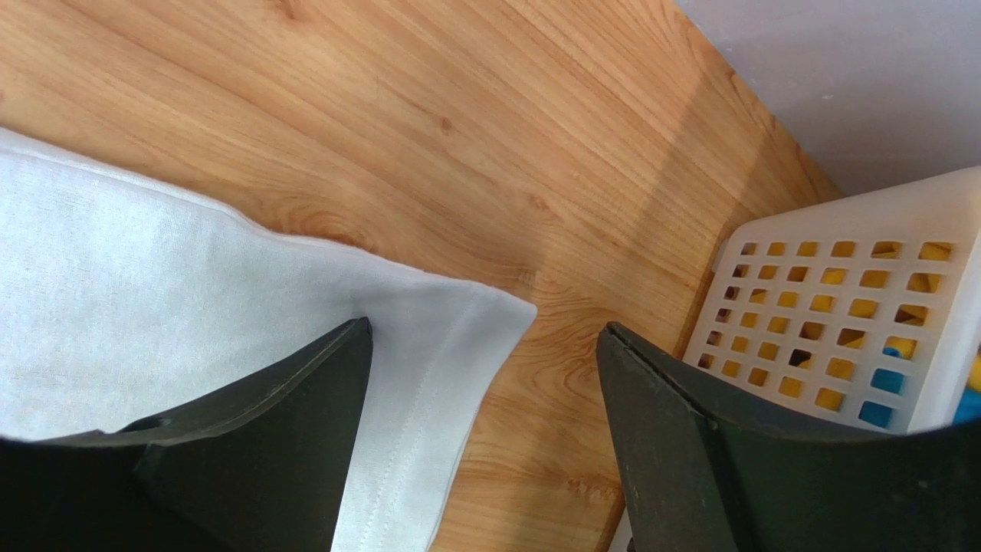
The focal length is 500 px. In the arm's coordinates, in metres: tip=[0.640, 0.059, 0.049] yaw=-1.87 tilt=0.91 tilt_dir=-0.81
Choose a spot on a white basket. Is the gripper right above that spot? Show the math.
White basket: at (818, 303)
Going straight down, the gripper lands at: (450, 319)
Offset right in the picture ~ 0.114 m
Offset up in the picture ~ 0.003 m
Picture right, in the arm's axes = (cos(yaw), sin(yaw)) = (cos(-1.87), sin(-1.87)) = (-0.295, -0.956)
Picture up, in the arm's axes = (-sin(yaw), cos(yaw)) = (0.956, -0.295)
Move = offset right * picture right + offset up * picture up = 0.114 * (-0.295, -0.956) + 0.003 * (0.956, -0.295) = (-0.031, -0.110) m
Goal = tip + move = (0.640, 0.059) + (-0.031, -0.110) = (0.609, -0.051) m
Distance to move = sqrt((-0.031)**2 + (-0.110)**2) = 0.114 m
Lined up (within 0.02 m)? 0.114 >= 0.02, so no
